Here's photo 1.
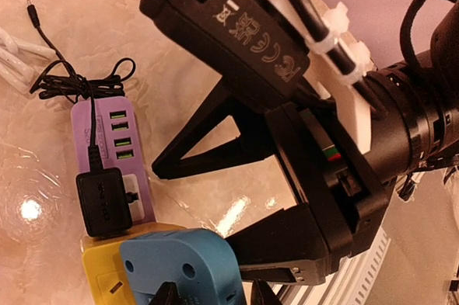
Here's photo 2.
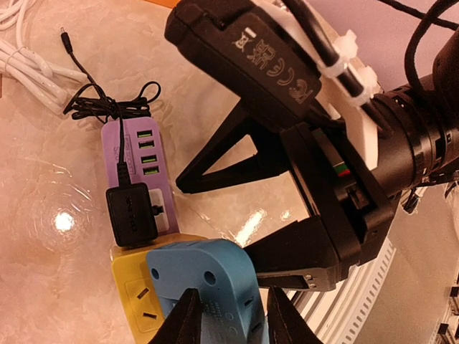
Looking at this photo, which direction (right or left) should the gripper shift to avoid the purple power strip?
right
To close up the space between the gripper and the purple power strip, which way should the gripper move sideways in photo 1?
left
